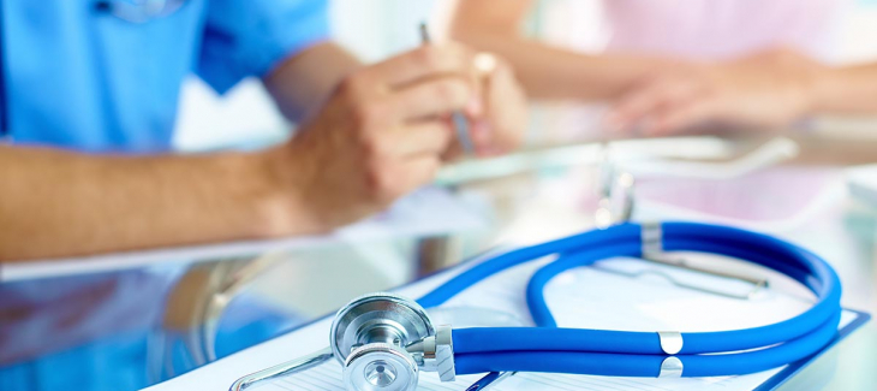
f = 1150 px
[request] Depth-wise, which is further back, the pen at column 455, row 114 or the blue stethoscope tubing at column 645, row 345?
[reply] the pen
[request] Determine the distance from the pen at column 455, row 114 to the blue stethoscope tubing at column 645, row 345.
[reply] ~14.8 inches
